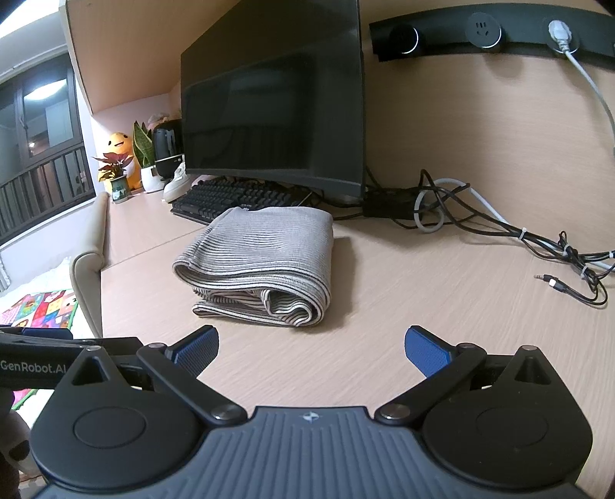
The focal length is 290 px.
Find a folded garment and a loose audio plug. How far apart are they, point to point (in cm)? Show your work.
Folded garment: pixel (265, 261), depth ≈ 27.5 cm
Loose audio plug: pixel (550, 280), depth ≈ 26.5 cm
Difference in the image plane ≈ 34.0 cm
Depth difference = 27.5 - 26.5 = 1.0 cm
Total distance = sqrt(difference in the image plane^2 + depth difference^2) = sqrt(34.0^2 + 1.0^2) = 34.0 cm
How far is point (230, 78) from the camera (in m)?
0.50
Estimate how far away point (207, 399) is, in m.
0.06
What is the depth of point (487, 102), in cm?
32.4
